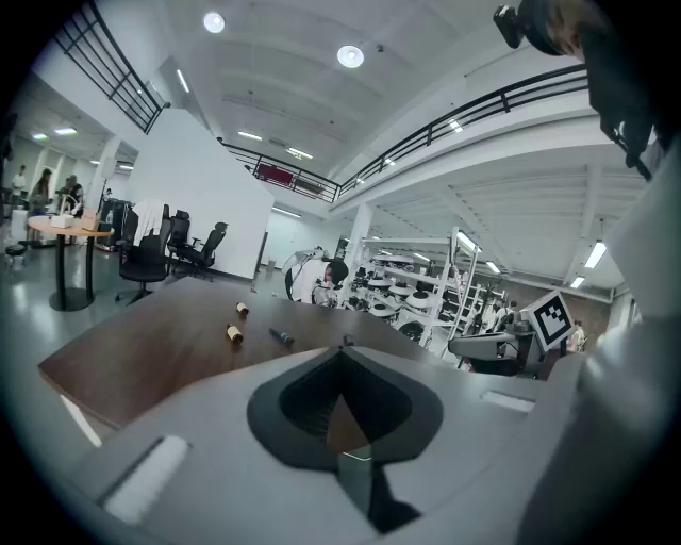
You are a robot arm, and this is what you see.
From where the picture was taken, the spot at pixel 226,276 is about 3.13 m away.
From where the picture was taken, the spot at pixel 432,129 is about 1.90 m away.
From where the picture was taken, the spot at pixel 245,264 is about 3.28 m away.
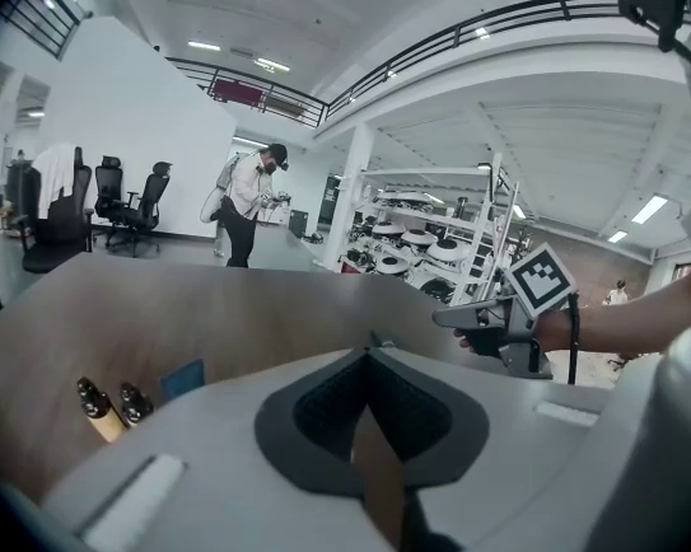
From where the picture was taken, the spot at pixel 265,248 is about 3.35 m away.
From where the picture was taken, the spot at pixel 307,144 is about 4.11 m away.
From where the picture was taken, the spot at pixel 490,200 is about 1.01 m away.
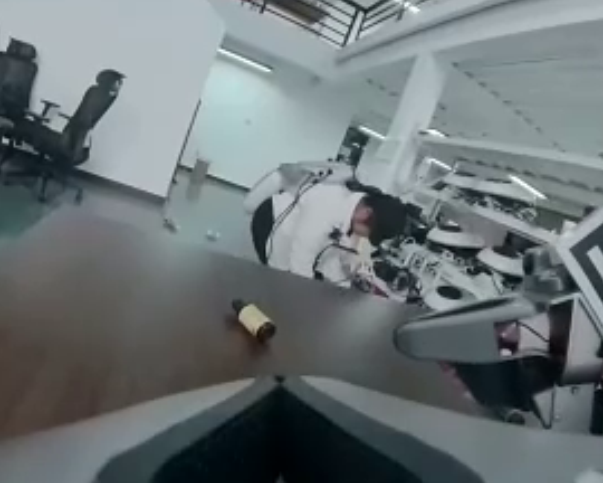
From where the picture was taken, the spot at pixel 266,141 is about 5.64 m away.
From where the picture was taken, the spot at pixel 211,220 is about 3.60 m away.
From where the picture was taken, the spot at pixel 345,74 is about 4.42 m away.
